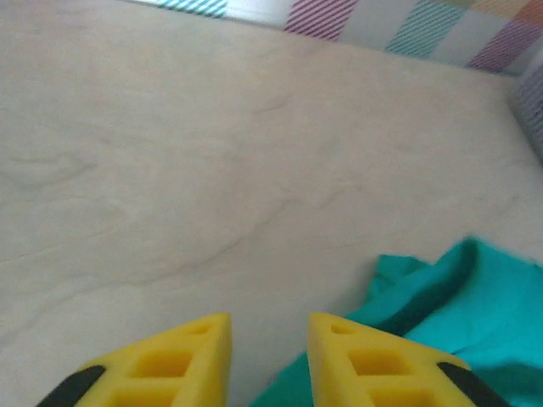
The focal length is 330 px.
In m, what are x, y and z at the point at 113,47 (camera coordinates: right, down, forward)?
(-0.176, -0.181, 0.378)

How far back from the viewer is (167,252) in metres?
0.30

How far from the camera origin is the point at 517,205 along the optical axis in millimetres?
454

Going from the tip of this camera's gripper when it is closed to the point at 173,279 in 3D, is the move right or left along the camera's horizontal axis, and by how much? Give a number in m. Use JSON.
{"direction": "left", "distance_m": 0.082}

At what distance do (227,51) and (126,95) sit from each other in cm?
14.5

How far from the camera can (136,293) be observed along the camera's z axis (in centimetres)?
27.8

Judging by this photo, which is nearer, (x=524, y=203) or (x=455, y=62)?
(x=524, y=203)

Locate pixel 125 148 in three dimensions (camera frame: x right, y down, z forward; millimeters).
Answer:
(-140, -56, 330)

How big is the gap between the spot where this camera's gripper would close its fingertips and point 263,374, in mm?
215

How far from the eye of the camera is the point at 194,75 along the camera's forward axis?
0.39 meters

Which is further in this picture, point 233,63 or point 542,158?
point 542,158

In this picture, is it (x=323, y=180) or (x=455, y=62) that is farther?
(x=455, y=62)

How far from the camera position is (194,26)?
427 mm

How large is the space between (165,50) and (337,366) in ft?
1.38

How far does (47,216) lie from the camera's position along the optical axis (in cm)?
28.4

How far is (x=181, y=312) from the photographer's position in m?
0.28

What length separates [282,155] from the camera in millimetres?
380

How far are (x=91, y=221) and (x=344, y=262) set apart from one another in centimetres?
24.5

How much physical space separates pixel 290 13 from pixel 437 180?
0.30 metres

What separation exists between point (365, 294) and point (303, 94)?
257 mm

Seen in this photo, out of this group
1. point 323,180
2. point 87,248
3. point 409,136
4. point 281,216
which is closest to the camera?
point 87,248

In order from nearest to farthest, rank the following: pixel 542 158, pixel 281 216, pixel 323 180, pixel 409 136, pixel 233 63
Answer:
pixel 281 216
pixel 323 180
pixel 233 63
pixel 409 136
pixel 542 158

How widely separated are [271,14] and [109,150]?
0.30 metres

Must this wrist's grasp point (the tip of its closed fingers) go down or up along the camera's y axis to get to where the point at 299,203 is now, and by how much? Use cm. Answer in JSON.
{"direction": "up", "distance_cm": 3.6}

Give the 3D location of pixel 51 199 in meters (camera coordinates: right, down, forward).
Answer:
(-0.189, -0.004, 0.290)

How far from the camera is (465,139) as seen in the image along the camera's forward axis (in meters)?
0.48

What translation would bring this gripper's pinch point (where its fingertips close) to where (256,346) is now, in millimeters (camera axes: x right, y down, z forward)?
(-9, 87, 194)
